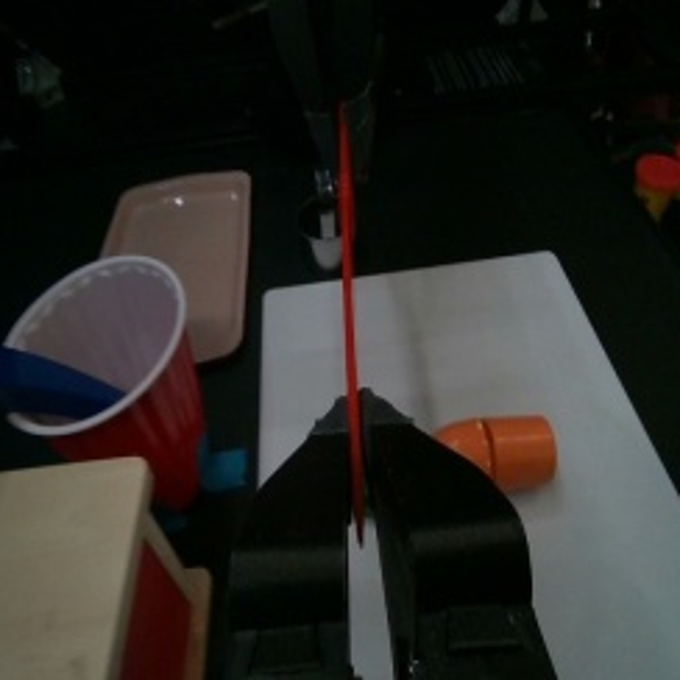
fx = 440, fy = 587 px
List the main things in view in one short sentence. There is a pink tray, a red cup with a white rim, a white board, an orange object, a thin red object in a black gripper and a wooden item.
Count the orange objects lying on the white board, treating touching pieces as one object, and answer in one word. One
So how far is the board seen at (433,380) from the carrot seen at (503,447)? Roughly is fine. Tell me briefly. 3 inches or so.
Tell me how far into the scene the carrot seen at (503,447) sits, measured from the camera. Roughly is fine. Tell me briefly. Looks like 10 inches.
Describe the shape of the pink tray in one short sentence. It is a rectangle with rounded corners and a raised rim.
The spot at pixel (427,603): less than 6 inches from camera? Return a boolean. True
